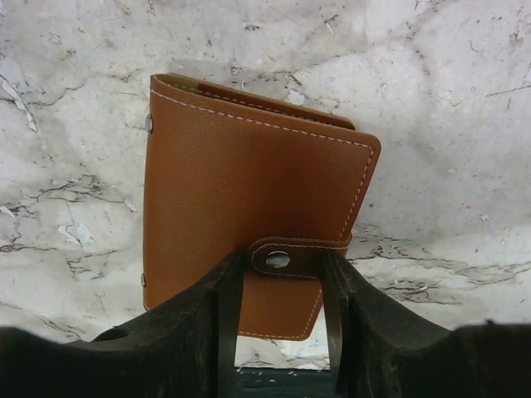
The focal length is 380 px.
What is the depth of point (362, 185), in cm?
13.3
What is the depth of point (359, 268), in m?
0.17
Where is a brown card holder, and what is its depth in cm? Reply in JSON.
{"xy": [261, 164], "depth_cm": 12.8}
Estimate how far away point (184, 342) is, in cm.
7.1
